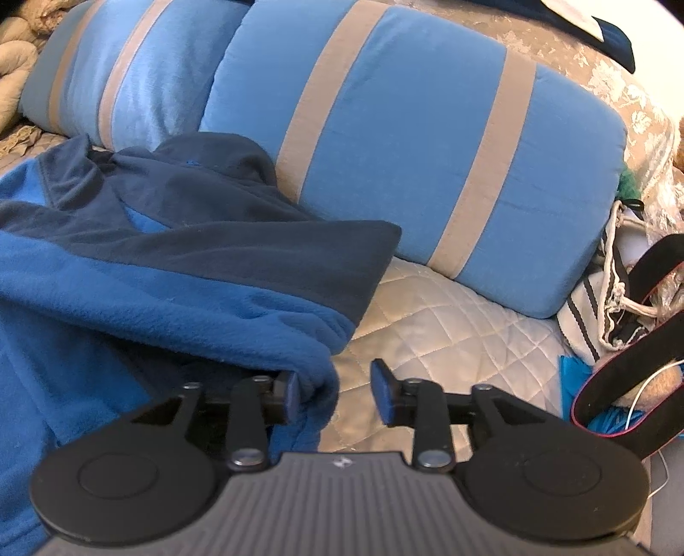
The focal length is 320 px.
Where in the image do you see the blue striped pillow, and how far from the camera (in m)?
[411,158], 0.339 m

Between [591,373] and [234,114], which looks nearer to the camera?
[591,373]

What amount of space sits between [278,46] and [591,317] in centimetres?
54.5

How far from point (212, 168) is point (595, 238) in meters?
0.491

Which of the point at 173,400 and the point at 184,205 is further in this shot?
the point at 184,205

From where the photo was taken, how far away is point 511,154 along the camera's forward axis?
1.016ft

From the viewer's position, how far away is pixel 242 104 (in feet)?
1.191

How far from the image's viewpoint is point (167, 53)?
34.4 cm

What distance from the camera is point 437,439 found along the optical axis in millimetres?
64

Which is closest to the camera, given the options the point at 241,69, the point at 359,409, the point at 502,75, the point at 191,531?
the point at 191,531

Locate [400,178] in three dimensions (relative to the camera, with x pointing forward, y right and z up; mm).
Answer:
(351, 67, 130)

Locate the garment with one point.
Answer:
[150, 291]

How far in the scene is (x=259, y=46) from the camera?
1.095 ft

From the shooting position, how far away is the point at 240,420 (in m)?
0.070

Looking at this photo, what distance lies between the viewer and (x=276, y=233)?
290 mm

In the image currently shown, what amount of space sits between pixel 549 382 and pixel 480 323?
0.373 feet

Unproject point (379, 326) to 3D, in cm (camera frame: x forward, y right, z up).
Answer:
(29.8, 3.5, -3.2)

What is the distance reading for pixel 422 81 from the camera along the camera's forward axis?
1.008 feet
